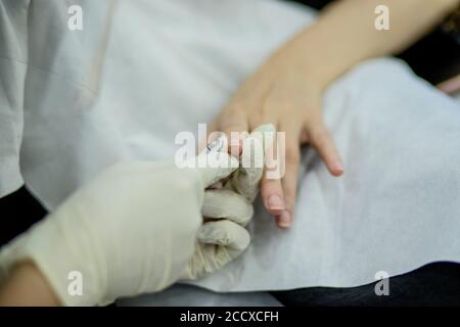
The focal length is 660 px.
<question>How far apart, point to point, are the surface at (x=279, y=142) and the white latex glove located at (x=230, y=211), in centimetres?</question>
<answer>7.6 centimeters</answer>
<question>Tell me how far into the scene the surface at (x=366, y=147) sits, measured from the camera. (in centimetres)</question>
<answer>50.2 centimeters</answer>
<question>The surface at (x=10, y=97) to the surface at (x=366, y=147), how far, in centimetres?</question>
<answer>26.2 centimeters</answer>
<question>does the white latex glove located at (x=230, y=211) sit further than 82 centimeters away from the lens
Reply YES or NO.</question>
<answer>NO</answer>
